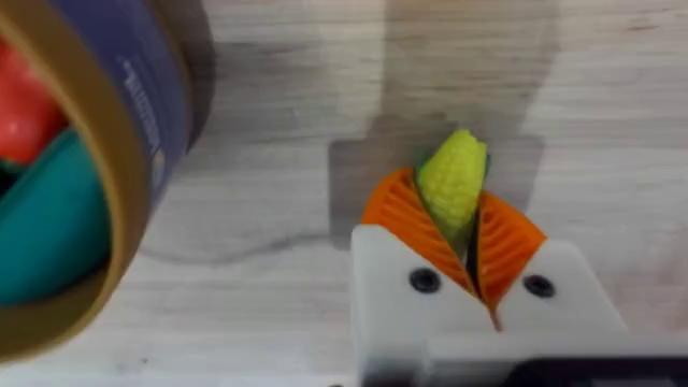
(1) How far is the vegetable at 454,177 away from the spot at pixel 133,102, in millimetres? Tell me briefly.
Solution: 129 mm or so.
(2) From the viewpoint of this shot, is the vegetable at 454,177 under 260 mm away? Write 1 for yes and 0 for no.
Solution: 1
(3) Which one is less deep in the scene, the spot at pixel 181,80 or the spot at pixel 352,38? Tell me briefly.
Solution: It looks like the spot at pixel 181,80 is nearer.
